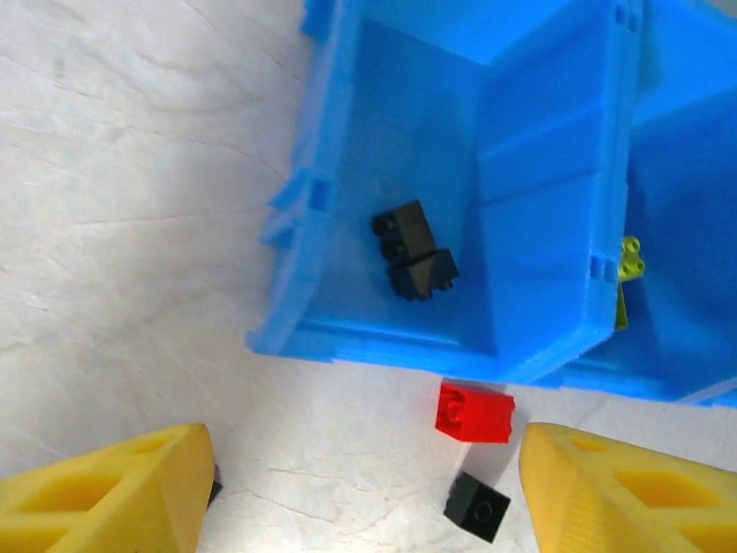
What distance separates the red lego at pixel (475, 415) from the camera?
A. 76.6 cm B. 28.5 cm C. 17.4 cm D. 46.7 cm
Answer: B. 28.5 cm
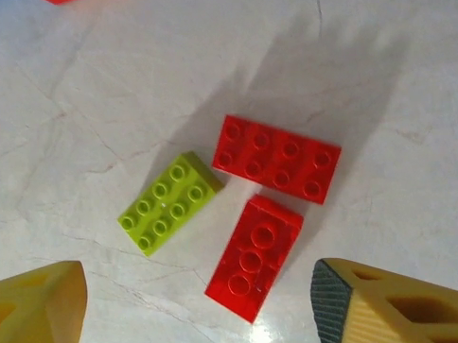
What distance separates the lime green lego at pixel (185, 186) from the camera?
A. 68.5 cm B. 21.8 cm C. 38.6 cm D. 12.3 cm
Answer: B. 21.8 cm
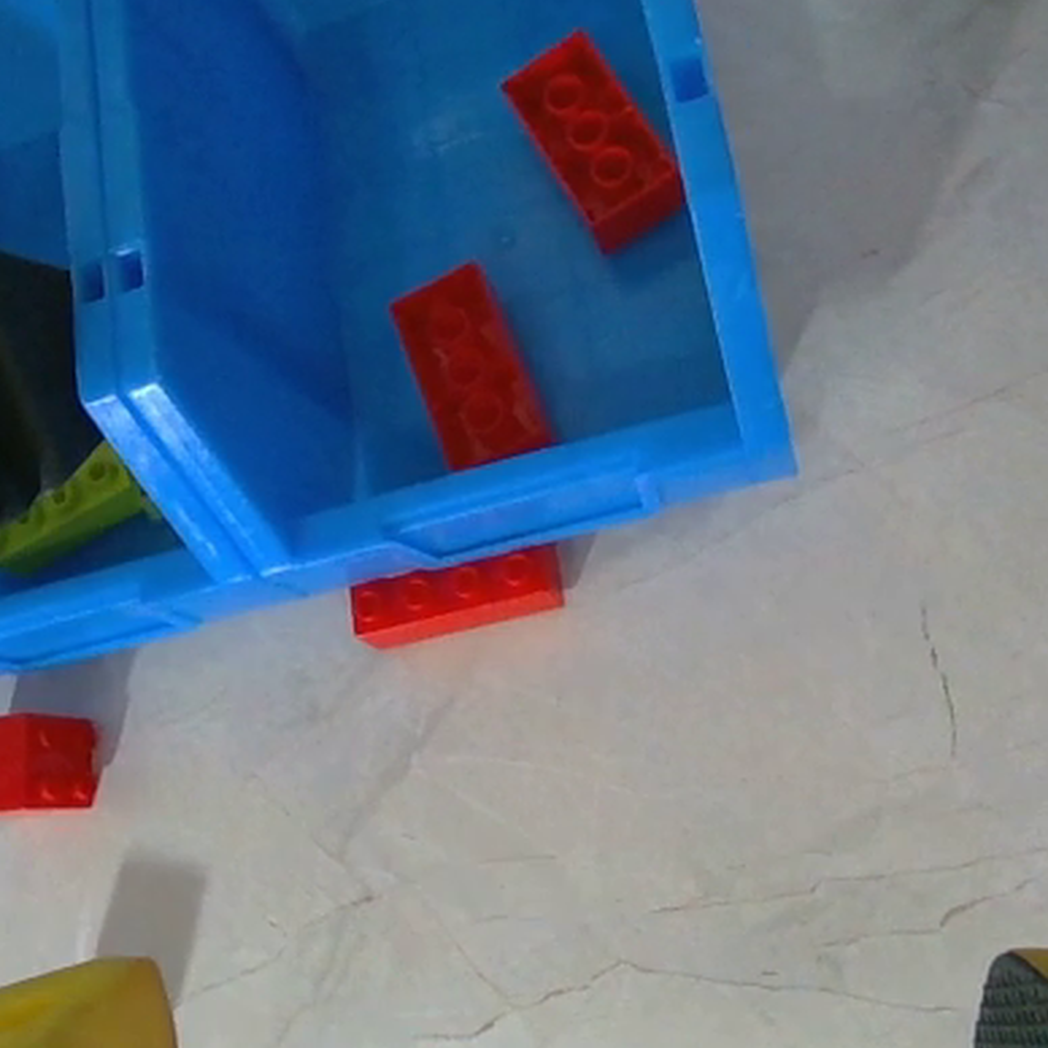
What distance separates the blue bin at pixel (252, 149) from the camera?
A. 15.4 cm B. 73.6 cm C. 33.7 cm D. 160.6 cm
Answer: C. 33.7 cm
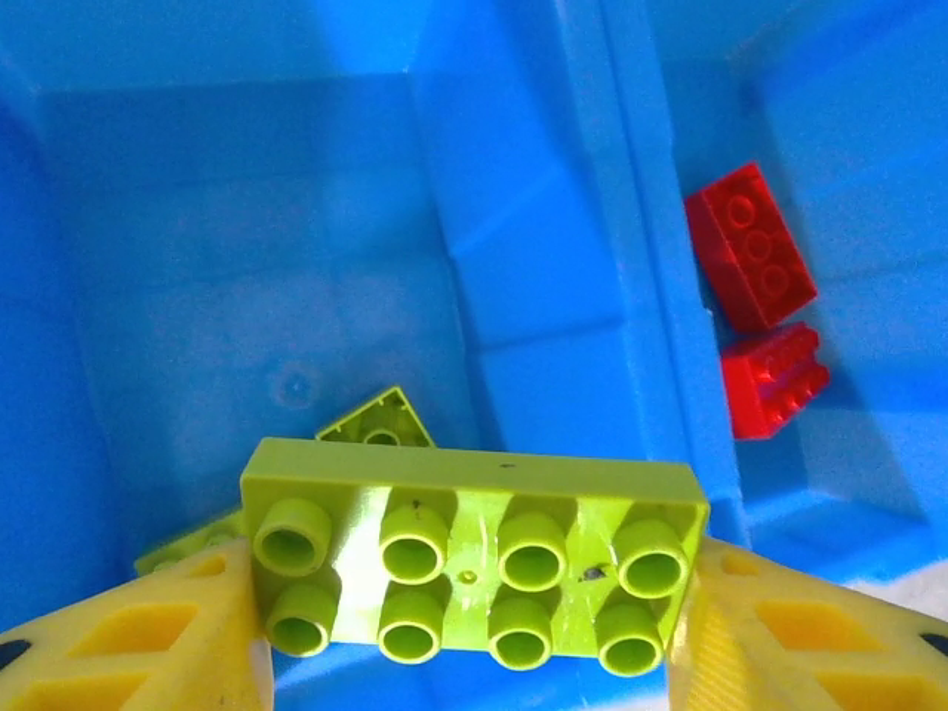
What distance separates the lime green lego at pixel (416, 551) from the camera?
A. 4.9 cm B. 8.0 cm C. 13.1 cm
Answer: B. 8.0 cm
